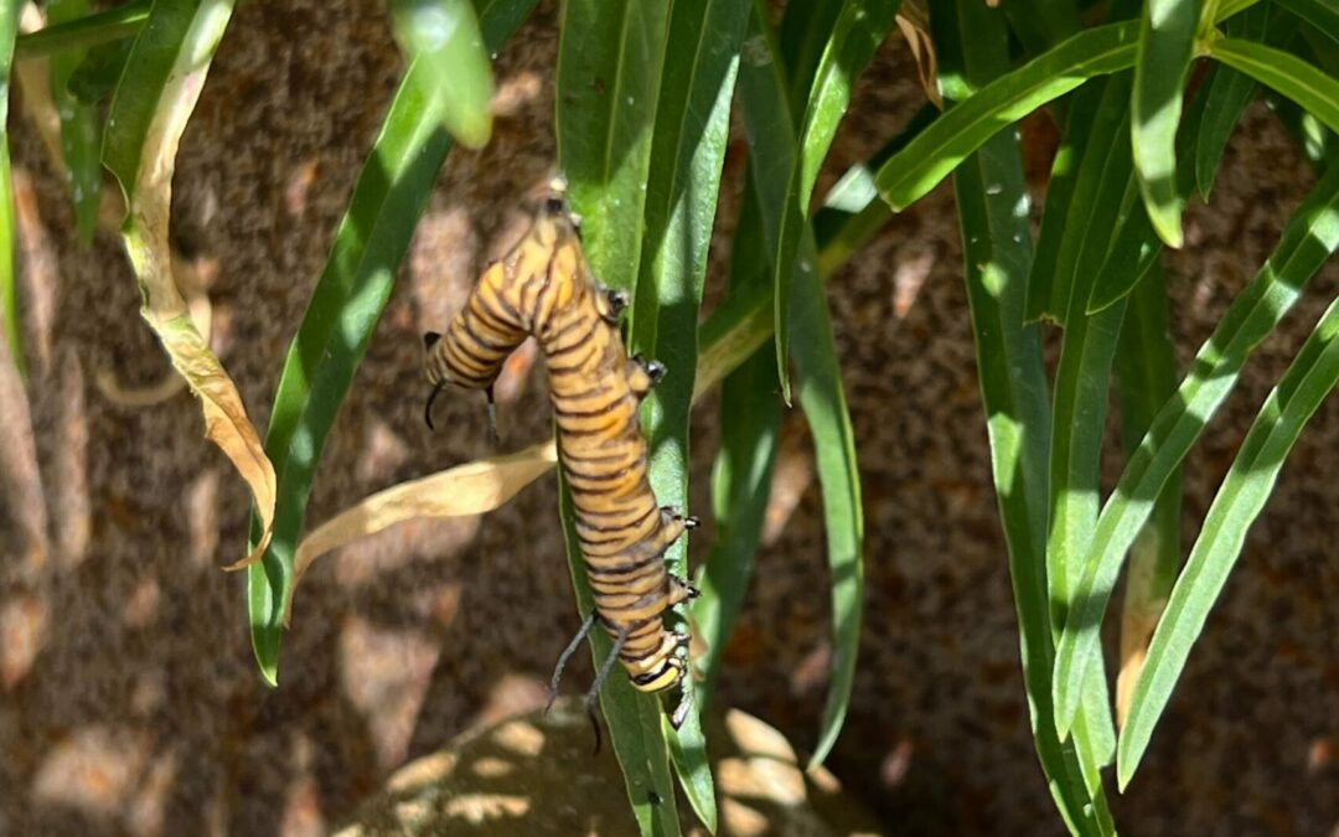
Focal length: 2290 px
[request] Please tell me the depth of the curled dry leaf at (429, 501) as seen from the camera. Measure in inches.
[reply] Approximately 6.4 in.
